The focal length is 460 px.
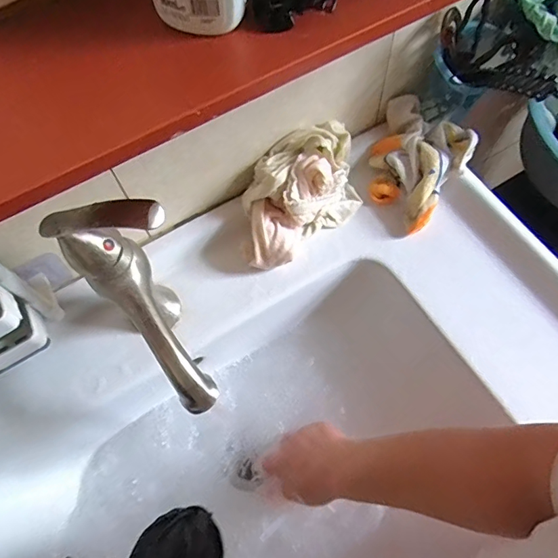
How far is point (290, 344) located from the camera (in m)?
0.552

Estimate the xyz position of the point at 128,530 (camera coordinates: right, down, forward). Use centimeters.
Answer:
(-15.8, 26.4, 48.6)

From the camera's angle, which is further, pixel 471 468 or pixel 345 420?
pixel 345 420

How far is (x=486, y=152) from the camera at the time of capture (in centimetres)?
101.7

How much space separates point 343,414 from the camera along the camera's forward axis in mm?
530

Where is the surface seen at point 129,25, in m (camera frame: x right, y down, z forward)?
(-0.085, -0.144, 0.263)

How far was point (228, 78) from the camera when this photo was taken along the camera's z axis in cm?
27.9

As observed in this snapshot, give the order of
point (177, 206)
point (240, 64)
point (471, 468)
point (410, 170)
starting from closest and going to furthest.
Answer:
point (240, 64)
point (471, 468)
point (177, 206)
point (410, 170)

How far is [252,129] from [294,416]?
1.052 ft

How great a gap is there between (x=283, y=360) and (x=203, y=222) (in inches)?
7.37

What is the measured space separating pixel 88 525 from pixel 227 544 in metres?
0.149

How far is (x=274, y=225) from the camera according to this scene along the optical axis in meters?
0.484

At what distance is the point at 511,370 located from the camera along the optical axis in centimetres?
46.6

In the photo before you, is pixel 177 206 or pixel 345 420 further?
pixel 345 420

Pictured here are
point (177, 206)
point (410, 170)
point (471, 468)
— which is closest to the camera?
point (471, 468)

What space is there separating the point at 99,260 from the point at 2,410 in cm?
22.5

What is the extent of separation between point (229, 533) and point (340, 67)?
0.491 metres

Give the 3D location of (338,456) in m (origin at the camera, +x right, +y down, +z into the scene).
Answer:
(0.056, 0.169, 0.441)

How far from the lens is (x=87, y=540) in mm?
477

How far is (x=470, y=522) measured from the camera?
1.119 ft

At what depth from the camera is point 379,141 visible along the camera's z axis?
1.782ft

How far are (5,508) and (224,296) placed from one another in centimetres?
29.3

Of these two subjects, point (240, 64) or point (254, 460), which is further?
point (254, 460)
